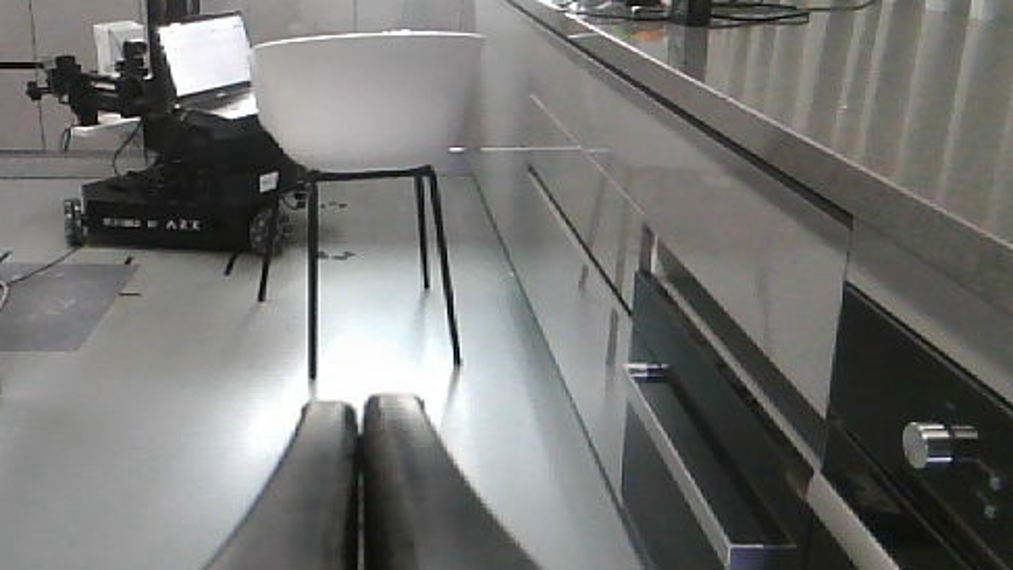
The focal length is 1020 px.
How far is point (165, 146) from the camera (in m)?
3.263
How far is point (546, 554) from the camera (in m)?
1.667
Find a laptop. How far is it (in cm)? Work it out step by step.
Pixel: (206, 48)
Opposite edges: (202, 16), (209, 111)
Size in the image = sqrt((209 - 202)^2 + (111 - 16)^2) = 95 px
Actual size: about 29.2 cm
Depth = focal length * actual size / size in the image = 1020 * 29.2 / 95 = 313.5 cm
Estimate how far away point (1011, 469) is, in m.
0.634
